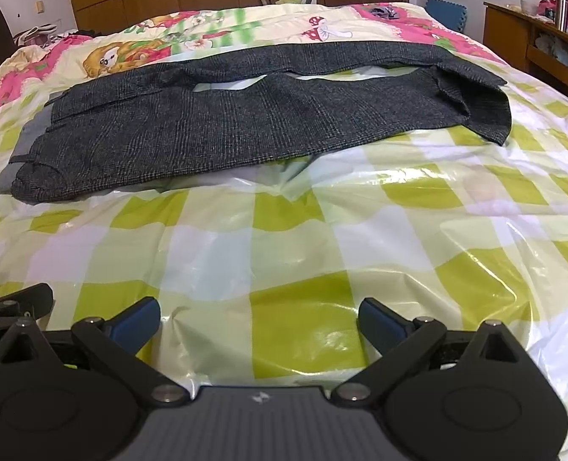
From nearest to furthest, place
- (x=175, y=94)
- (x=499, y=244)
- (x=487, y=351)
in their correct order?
1. (x=487, y=351)
2. (x=499, y=244)
3. (x=175, y=94)

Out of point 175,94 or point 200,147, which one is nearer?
point 200,147

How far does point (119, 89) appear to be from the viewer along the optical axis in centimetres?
37.4

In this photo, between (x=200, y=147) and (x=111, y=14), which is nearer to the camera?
(x=200, y=147)

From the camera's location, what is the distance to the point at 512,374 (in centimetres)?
5.4

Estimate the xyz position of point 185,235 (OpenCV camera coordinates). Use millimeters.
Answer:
(-65, 3, 202)

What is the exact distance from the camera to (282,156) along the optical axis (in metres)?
0.28

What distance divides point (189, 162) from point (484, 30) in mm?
1606

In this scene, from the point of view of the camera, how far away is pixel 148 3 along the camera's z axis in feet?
5.31

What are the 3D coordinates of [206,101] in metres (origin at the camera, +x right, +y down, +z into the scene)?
(-0.095, -0.161, 0.365)

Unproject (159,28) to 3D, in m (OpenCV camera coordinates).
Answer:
(-0.411, -0.688, 0.855)

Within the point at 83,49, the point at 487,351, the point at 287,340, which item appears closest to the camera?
the point at 487,351

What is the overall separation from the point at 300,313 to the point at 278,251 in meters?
0.05

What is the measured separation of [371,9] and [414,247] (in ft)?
3.76

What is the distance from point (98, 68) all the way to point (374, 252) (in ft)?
2.72

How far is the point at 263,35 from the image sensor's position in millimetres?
609

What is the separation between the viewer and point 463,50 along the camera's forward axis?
0.63 meters

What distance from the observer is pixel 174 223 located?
0.21m

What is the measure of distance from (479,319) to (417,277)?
45 mm

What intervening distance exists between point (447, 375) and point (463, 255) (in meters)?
0.14

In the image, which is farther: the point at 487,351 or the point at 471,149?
the point at 471,149

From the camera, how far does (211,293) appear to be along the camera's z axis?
0.17 metres

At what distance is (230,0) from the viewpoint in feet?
5.59
